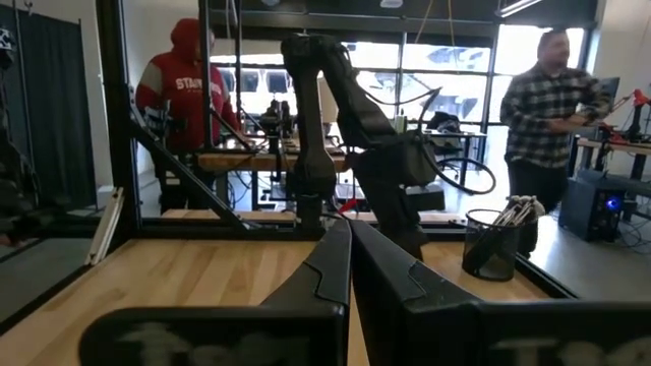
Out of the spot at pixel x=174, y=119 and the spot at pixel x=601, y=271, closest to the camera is the spot at pixel x=174, y=119.
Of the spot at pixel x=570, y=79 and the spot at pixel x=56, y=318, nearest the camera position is the spot at pixel x=56, y=318.
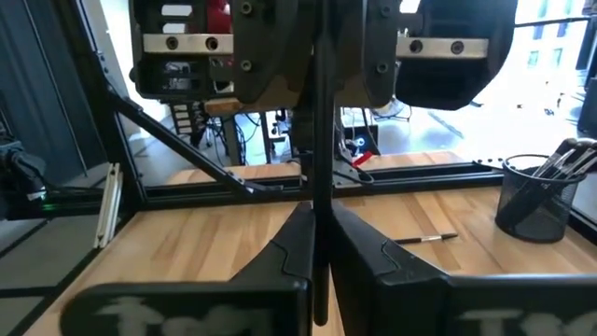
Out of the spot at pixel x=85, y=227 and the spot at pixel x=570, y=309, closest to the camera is the spot at pixel x=570, y=309.
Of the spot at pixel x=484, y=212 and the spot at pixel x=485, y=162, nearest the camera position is the spot at pixel x=484, y=212.
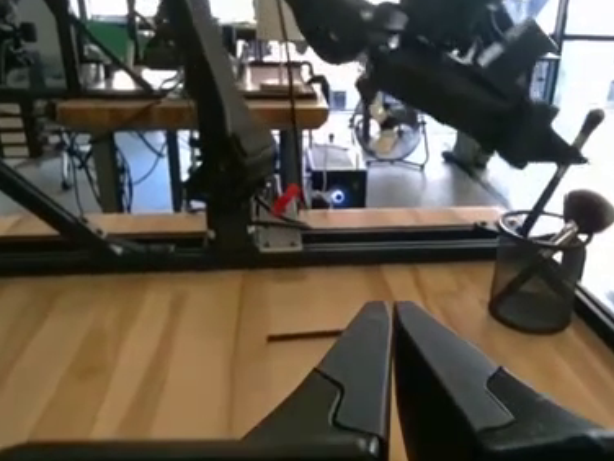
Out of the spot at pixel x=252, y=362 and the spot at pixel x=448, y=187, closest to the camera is the spot at pixel x=252, y=362.
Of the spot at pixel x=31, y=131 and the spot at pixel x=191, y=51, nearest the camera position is the spot at pixel x=191, y=51.
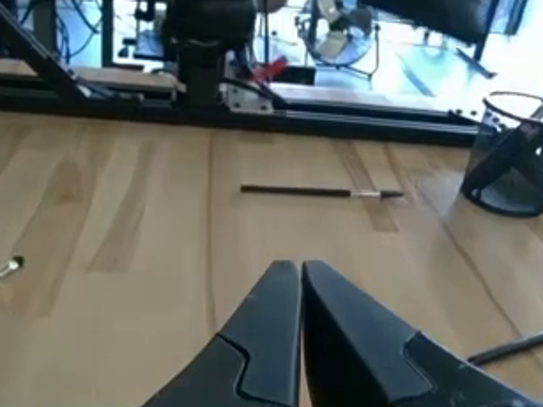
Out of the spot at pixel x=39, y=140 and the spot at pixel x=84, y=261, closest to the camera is the spot at pixel x=84, y=261.
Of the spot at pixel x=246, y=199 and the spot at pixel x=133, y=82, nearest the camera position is the spot at pixel x=246, y=199.
